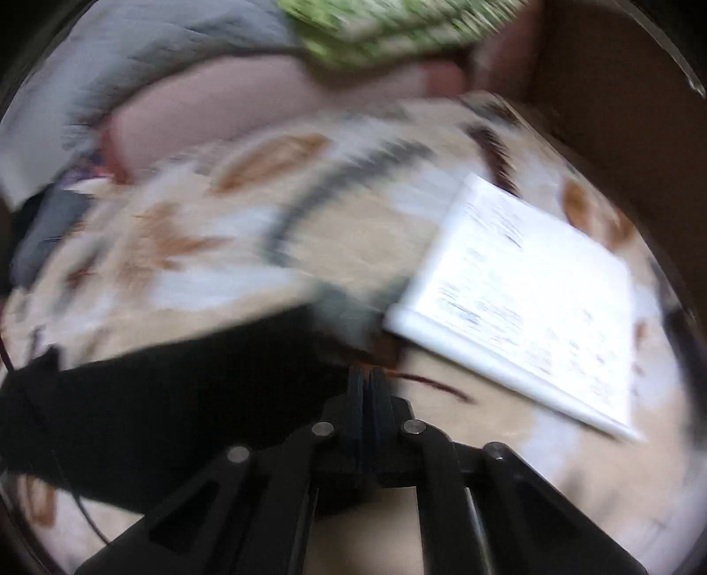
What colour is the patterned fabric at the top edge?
Green and white

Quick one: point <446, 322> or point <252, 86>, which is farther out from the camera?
Point <252, 86>

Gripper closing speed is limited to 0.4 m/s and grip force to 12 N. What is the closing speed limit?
0.4 m/s

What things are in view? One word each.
Notebook, garment, blanket, pillow, gripper

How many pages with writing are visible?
One

